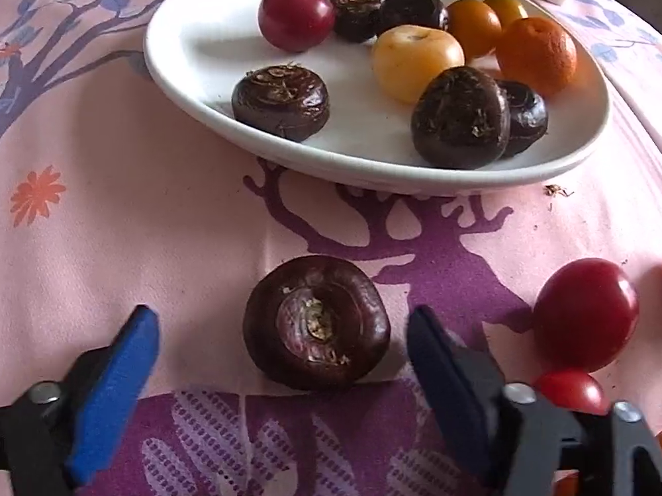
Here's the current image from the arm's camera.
Q1. Ignore everything else; how wide is the dark chestnut located at 314,321? A rough figure will do. Reply in plain English.
A1. Around 4 cm across.

Q2. How far does the camera sit from the dark chestnut located at 314,321? A rough figure will do. Reply in plain English.
A2. Approximately 11 cm.

Q3. Taking depth into account, what's the distance between the dark chestnut located at 314,321 and the white oval plate located at 204,40? A rough figure will do. Reply in plain English.
A3. It comes to 18 cm.

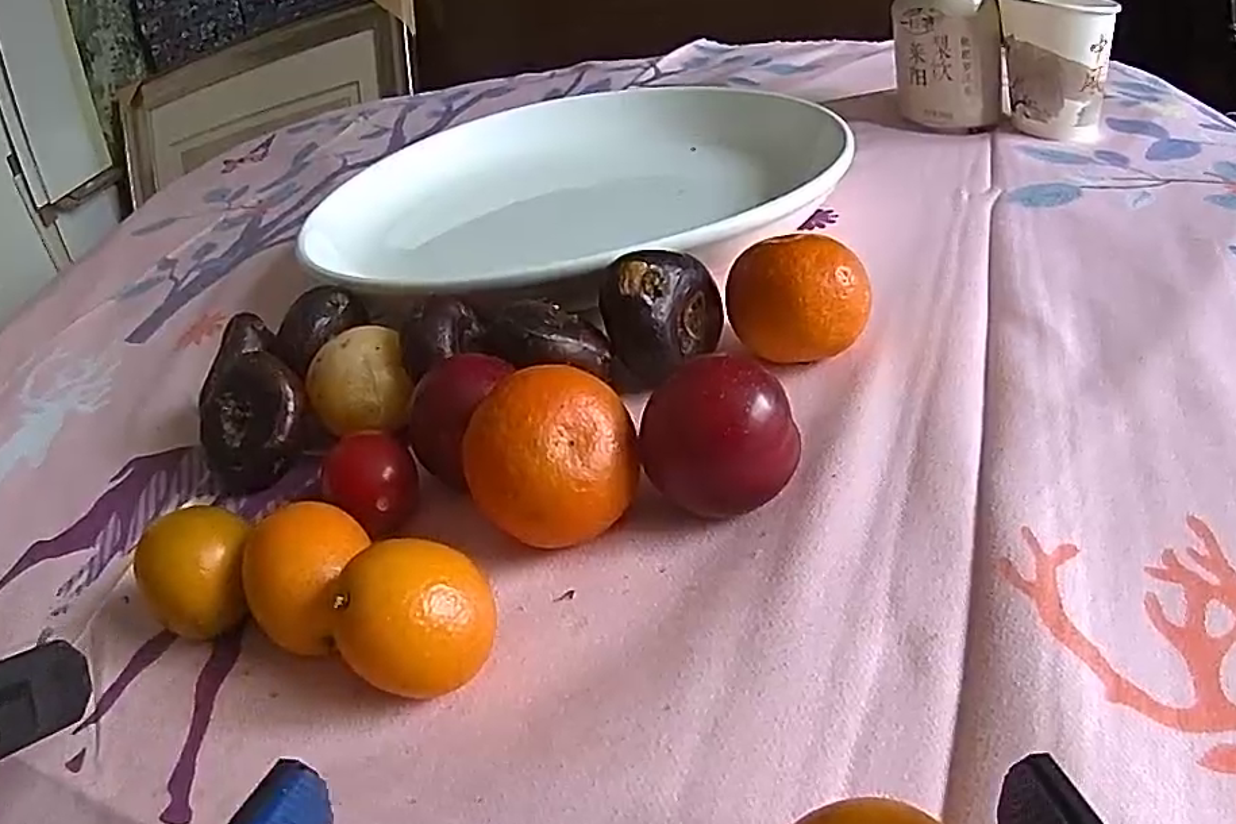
Q4. Ignore everything else; how wide is the smaller orange located at 801,291? A rough figure will do. Reply in plain English.
A4. Around 5 cm across.

Q5. How far does the camera sit from the small red tomato located at 366,473? A rough figure will do. Reply in plain English.
A5. Approximately 22 cm.

Q6. Taking depth into account, what's the distance between the white bowl located at 539,193 and the smaller orange located at 801,291? A rough figure will do. Reply in plain English.
A6. It comes to 22 cm.

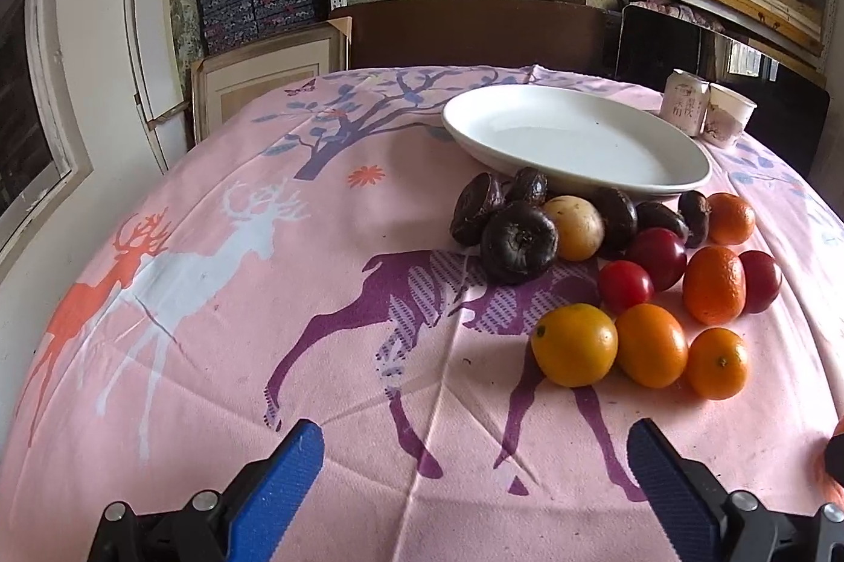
Q7. Ignore everything else; how wide is the yellow fruit located at 575,340? A rough figure will do. Reply in plain English.
A7. Around 4 cm across.

Q8. How far does the camera sit from the dark round fruit located at 618,213? A rough figure will do. Reply in plain English.
A8. Approximately 21 cm.

Q9. Taking depth into account, what's the distance between the dark round fruit located at 618,213 and the yellow fruit located at 575,340? A rough figure will do. Reply in plain English.
A9. It comes to 11 cm.

